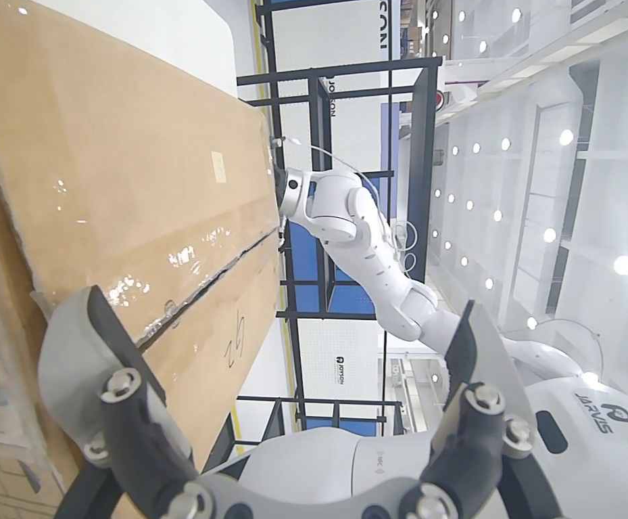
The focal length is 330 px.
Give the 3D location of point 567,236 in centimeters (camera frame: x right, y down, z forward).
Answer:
(344.4, -32.1, 435.9)

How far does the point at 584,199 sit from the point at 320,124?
4.683m

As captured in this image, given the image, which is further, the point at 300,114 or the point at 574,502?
the point at 300,114

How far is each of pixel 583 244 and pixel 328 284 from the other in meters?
4.523

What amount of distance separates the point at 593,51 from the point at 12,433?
588.7 centimetres

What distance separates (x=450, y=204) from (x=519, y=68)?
227.6 centimetres

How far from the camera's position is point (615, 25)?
3.560m

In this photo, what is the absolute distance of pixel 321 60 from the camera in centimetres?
284.5

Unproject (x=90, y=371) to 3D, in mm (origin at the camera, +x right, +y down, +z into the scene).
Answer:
(-57, 28, 78)

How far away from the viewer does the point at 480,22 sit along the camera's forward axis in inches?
189.51

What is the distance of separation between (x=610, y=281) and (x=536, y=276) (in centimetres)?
85.0

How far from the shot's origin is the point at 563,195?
4.318 meters

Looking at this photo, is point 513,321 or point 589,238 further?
point 513,321

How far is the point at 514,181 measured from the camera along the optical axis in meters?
4.959

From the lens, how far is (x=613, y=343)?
375.9cm

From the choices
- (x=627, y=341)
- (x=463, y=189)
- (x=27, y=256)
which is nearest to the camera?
(x=27, y=256)

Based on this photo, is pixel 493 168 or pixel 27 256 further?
pixel 493 168

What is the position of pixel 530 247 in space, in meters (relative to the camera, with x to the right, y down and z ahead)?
(3.127, -0.171, 4.668)

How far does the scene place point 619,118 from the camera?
3.837 metres

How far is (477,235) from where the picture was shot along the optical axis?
215.78 inches

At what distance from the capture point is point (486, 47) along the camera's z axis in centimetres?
478.8

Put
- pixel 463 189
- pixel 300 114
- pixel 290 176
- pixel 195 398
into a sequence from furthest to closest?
1. pixel 463 189
2. pixel 300 114
3. pixel 290 176
4. pixel 195 398

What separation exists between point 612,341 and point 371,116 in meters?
3.980
